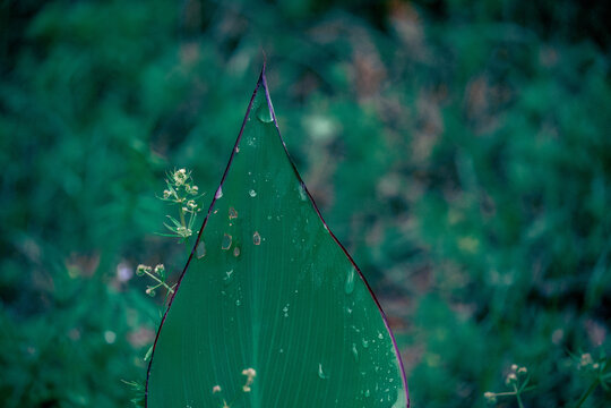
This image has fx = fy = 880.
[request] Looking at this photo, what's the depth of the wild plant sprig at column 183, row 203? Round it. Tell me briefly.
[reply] Roughly 57 cm.
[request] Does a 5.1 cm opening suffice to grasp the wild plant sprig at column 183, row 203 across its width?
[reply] yep
